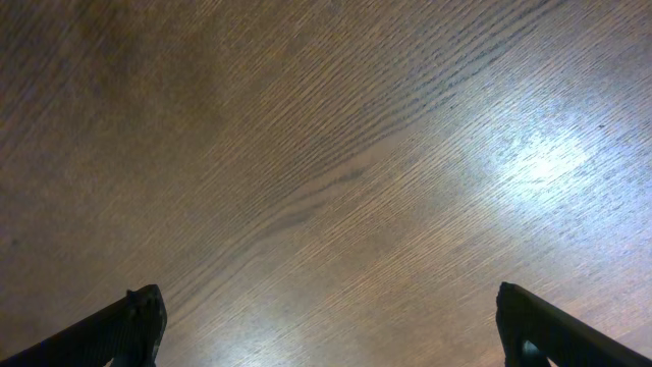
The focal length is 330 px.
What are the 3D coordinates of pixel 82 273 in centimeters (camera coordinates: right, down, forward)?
(-19.5, 7.4, 26.5)

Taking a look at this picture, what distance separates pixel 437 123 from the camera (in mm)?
217

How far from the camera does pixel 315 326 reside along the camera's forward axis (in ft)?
0.948

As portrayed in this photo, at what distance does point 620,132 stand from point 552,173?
48 mm

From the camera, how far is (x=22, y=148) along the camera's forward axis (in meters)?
0.222

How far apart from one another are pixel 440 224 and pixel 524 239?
6.8 cm

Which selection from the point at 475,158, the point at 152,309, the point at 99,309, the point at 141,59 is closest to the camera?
the point at 152,309

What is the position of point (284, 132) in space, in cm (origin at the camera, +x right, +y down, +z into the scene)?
(-2.5, -3.3, 21.8)

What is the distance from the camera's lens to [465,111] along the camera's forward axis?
0.214m

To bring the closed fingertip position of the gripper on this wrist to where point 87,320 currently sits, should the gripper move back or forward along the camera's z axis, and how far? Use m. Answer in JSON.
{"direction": "back", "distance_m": 0.021}

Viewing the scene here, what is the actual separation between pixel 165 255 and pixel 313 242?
0.117 meters

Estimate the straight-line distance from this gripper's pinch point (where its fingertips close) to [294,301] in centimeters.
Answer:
19.5

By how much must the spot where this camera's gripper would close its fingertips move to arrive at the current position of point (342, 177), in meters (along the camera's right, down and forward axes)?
(0.014, -0.038, 0.137)

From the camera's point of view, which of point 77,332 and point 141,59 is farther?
point 141,59

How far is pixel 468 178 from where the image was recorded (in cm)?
23.3

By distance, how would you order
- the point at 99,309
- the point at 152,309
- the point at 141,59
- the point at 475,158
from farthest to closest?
the point at 99,309 > the point at 475,158 > the point at 141,59 > the point at 152,309

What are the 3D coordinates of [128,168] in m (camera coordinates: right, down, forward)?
(-0.135, -0.009, 0.228)

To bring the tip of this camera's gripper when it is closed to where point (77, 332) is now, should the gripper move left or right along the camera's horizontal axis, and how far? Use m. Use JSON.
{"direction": "left", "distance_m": 0.052}

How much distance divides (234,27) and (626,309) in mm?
383

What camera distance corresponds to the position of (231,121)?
21.5 centimetres

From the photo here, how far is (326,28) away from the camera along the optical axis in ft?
0.635

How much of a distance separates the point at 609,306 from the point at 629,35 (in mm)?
222

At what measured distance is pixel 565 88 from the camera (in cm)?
20.8

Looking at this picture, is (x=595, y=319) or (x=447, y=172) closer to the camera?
(x=447, y=172)

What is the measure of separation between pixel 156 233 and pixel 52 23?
14.7 centimetres

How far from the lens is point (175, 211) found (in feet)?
0.794
